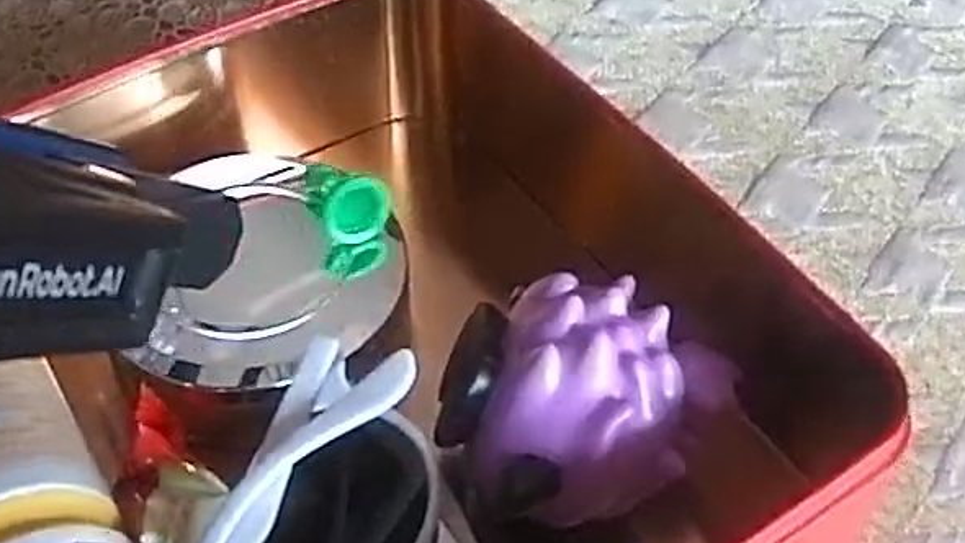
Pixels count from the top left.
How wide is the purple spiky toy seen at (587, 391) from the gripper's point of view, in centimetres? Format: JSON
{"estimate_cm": 4.0}
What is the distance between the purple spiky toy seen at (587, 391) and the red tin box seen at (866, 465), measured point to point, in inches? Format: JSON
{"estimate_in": 2.2}
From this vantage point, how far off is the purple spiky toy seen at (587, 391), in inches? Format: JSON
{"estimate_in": 9.1}
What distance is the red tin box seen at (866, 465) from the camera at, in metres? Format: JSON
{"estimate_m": 0.205}
